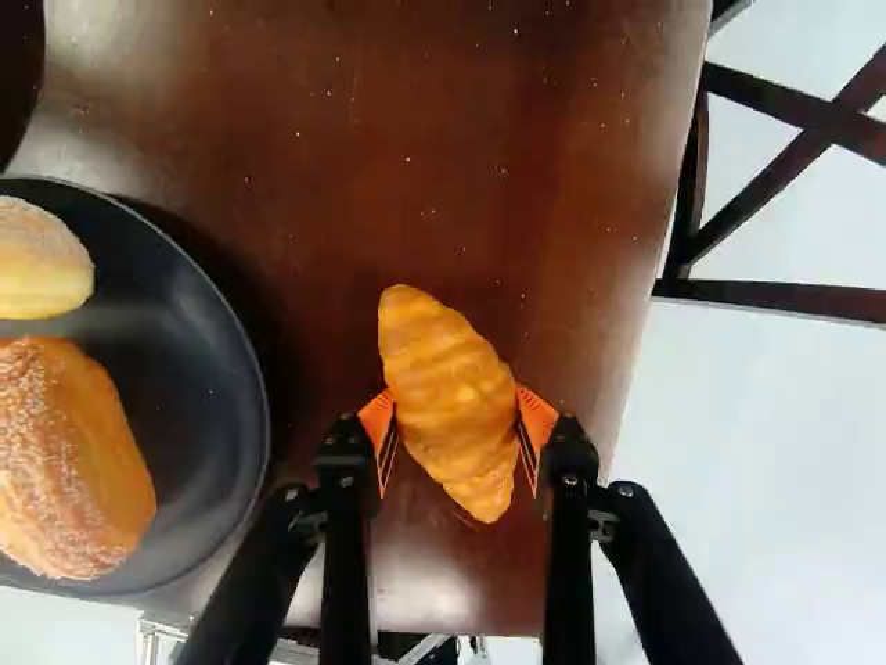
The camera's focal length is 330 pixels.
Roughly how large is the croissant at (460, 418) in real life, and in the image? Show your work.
Physical size ≈ 13.5 cm
Opposite edges: (424, 293), (491, 521)
Size in the image = √((491 − 424)² + (521 − 293)²) = 238 px
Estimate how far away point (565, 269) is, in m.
0.204
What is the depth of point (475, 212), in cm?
19.5
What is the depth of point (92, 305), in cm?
18.7
